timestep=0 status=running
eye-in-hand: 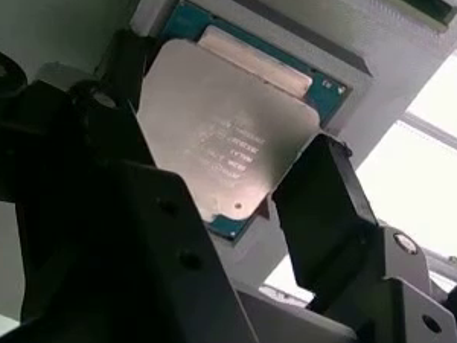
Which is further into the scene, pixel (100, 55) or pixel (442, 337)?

Pixel (100, 55).

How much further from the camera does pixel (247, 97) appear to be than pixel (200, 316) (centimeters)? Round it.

Around 7 centimeters.

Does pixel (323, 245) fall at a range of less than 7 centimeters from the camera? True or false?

False.

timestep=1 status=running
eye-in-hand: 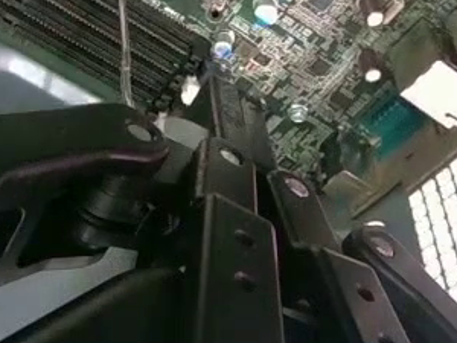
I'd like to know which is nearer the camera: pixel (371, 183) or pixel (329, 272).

Pixel (329, 272).

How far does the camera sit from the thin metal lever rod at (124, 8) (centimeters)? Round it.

Around 21 centimeters.

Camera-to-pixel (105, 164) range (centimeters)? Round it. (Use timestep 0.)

Around 9 centimeters.

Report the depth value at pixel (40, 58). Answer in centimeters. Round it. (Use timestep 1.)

Around 23 centimeters.

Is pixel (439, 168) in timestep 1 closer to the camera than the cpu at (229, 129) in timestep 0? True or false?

False.

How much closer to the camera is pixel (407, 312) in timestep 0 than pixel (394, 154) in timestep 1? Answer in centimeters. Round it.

14 centimeters.

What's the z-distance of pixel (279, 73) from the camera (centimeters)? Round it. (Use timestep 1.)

Around 23 centimeters.

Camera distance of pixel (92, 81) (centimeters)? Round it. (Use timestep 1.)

Around 24 centimeters.

